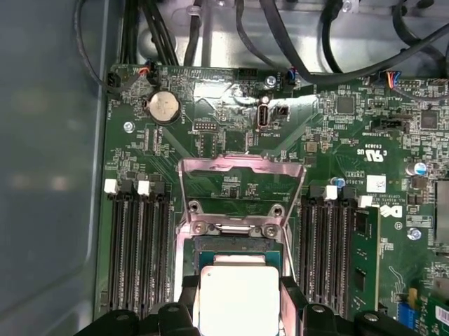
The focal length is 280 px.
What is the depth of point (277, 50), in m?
0.204
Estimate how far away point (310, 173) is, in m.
0.187
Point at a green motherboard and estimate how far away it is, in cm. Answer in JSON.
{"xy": [368, 245], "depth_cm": 16.1}
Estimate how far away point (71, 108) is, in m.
0.152
